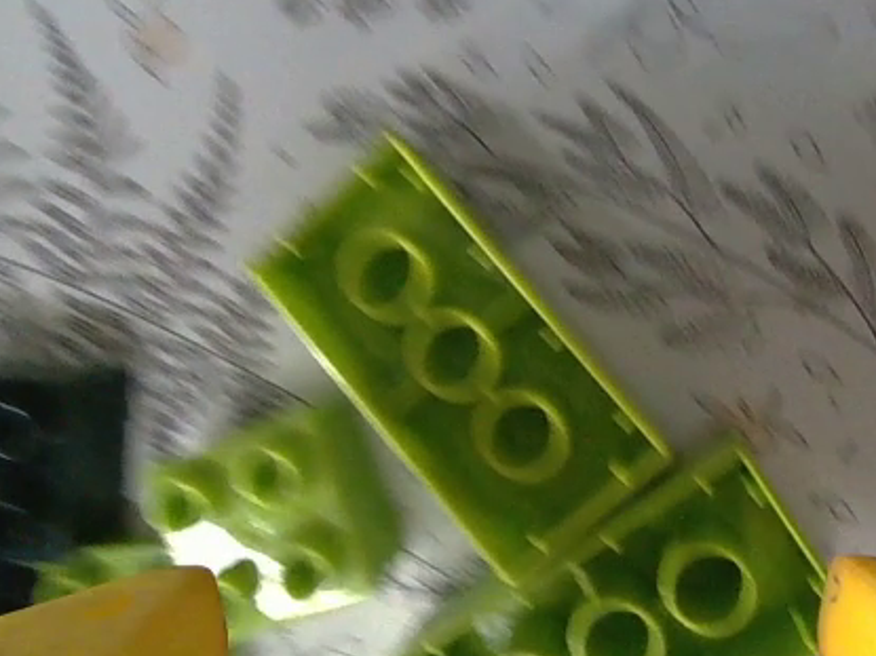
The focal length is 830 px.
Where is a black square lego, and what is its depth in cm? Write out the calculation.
Position in the image: (15, 450)
Edges: (16, 378), (16, 560)
Apparent size = 560 - 378 = 182 px
Physical size ≈ 3.1 cm
Distance = focal length × physical size / apparent size = 830 × 3.1 / 182 = 14.1 cm
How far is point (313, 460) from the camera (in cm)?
13.1
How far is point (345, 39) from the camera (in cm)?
15.0
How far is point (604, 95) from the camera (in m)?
0.142
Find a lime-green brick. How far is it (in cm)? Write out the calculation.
Position in the image: (395, 285)
Edges: (325, 205), (595, 523)
Apparent size = √((595 - 325)² + (523 - 205)²) = 417 px
Physical size ≈ 6.3 cm
Distance = focal length × physical size / apparent size = 830 × 6.3 / 417 = 12.5 cm
